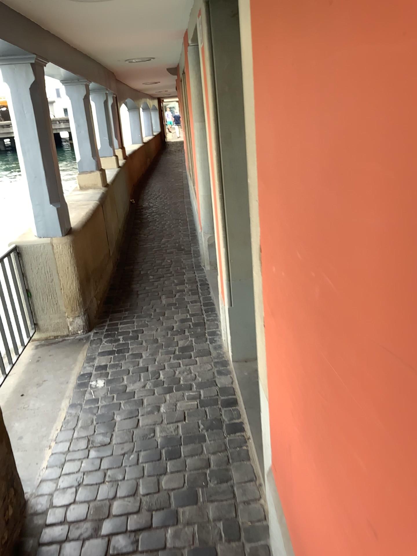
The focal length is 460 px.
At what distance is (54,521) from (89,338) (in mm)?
1643

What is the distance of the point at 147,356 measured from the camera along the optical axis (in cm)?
305

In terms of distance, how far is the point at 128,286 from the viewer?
4.26m

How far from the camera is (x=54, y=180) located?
10.4 feet

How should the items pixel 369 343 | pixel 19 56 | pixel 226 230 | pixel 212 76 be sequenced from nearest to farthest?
pixel 369 343 < pixel 212 76 < pixel 226 230 < pixel 19 56

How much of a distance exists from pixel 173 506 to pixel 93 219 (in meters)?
2.67

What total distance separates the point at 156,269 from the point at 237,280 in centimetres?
197

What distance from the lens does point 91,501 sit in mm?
1911

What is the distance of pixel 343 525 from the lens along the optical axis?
2.47ft

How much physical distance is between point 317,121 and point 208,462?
175cm

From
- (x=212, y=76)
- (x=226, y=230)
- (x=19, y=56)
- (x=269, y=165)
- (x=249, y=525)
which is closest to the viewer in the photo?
(x=269, y=165)

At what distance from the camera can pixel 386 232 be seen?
0.48m

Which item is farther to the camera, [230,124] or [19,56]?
[19,56]

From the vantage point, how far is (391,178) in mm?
458

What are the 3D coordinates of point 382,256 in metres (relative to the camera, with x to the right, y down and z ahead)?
(0.19, -0.02, 0.50)

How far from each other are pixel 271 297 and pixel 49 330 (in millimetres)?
2632

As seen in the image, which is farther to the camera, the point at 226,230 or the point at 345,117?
the point at 226,230

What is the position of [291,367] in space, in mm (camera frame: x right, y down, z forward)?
(190, 216, 1052)

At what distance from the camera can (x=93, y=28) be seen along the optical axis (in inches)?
123

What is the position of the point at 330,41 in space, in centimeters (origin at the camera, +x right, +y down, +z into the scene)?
(16, -29, 59)

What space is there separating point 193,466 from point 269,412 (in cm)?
90

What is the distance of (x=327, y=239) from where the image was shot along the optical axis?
678mm

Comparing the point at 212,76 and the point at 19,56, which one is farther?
the point at 19,56
